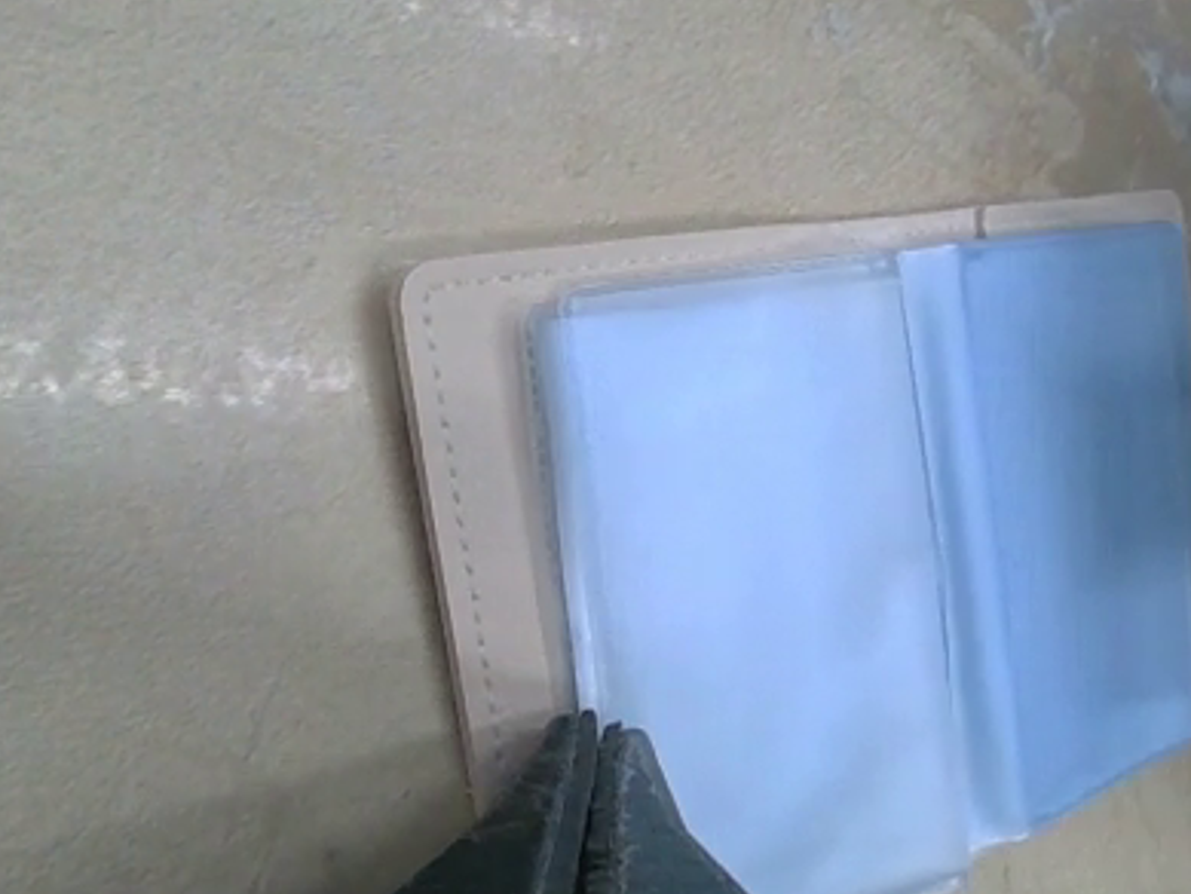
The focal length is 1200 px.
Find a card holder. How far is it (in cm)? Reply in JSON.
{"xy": [883, 512], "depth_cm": 17.5}
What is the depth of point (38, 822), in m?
0.12
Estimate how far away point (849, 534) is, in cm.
17.2
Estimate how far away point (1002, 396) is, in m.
0.19
